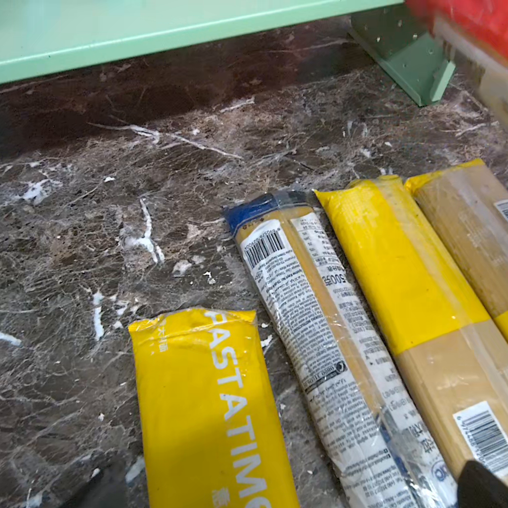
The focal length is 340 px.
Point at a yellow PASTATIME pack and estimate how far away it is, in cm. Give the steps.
Pixel: (224, 504)
Edges: (145, 457), (284, 440)
Apparent size = √((284 − 145)² + (457 − 440)²) = 140 px
True size ≈ 8.1 cm
Distance = focal length × true size / apparent size = 340 × 8.1 / 140 = 19.7 cm
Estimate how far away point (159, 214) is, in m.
0.30
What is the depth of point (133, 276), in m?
0.28
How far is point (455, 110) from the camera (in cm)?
40.7
